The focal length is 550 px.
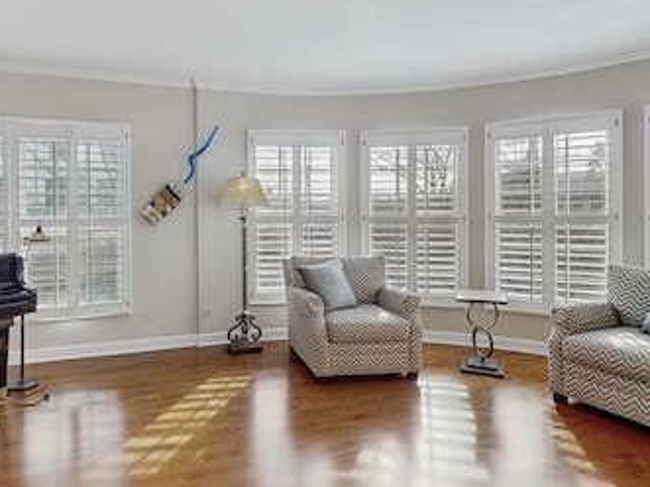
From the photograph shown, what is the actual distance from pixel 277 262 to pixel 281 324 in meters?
0.63

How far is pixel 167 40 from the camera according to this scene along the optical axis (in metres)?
3.74

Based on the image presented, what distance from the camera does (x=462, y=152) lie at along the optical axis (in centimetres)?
537

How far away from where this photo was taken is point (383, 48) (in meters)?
4.18

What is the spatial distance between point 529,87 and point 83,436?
178 inches

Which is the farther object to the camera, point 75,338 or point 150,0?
point 75,338

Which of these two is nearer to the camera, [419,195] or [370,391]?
[370,391]

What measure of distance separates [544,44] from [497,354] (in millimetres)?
2612

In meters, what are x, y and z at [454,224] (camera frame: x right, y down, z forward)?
(1.17, -0.19, 5.42)

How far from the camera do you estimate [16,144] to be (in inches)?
164

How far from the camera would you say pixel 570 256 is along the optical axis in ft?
16.4

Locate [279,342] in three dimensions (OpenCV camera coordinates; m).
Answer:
(-0.47, 0.95, 5.34)

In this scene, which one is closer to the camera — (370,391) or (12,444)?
(12,444)

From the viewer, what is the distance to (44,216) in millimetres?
4307

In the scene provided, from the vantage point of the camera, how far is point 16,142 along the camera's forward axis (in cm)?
417

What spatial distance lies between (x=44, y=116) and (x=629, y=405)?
15.1ft

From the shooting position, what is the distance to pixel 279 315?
5.45 m

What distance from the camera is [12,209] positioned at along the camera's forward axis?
13.7 ft

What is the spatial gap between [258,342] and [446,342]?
179cm

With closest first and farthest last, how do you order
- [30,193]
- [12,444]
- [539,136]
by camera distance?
1. [12,444]
2. [30,193]
3. [539,136]

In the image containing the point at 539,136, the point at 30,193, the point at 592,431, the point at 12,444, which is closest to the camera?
the point at 12,444

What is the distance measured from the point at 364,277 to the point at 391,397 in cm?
125

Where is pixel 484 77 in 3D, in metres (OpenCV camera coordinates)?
(1.40, -1.52, 5.20)
